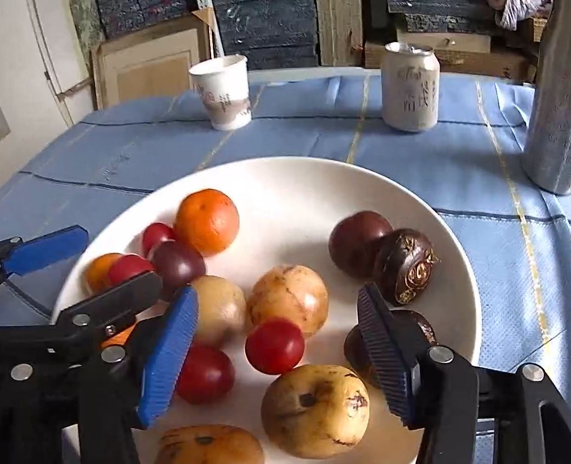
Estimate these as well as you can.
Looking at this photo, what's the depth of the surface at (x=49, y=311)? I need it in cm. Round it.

22 cm

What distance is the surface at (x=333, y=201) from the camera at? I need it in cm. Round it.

24 cm

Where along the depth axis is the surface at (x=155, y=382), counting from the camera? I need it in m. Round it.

0.07 m

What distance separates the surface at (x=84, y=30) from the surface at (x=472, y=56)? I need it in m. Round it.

1.65 m

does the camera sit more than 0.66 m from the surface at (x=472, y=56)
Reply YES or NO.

YES

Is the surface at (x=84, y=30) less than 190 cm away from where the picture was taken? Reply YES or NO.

YES

